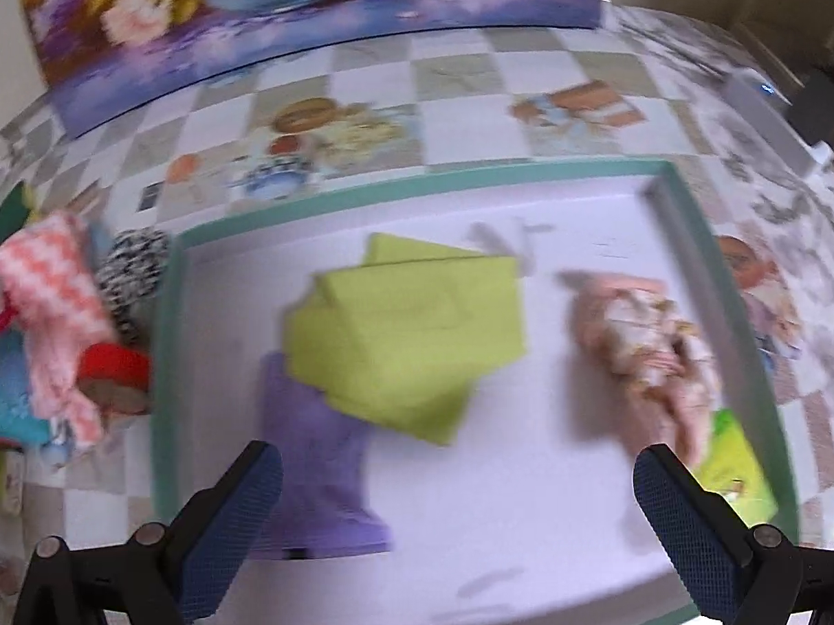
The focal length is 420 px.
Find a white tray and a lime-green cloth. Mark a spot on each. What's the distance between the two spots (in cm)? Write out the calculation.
White tray: pixel (524, 560), depth: about 16.3 cm
Lime-green cloth: pixel (395, 336), depth: about 16.9 cm
Gap in the image plane: about 11.3 cm
Depth gap = 16.9 - 16.3 = 0.6 cm
Total distance = sqrt(gap in the image plane^2 + depth gap^2) = sqrt(11.3^2 + 0.6^2) = 11.3 cm
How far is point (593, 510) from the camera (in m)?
0.171
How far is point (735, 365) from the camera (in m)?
0.185
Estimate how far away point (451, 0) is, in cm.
29.4
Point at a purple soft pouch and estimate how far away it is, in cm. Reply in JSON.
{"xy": [318, 516], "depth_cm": 14.2}
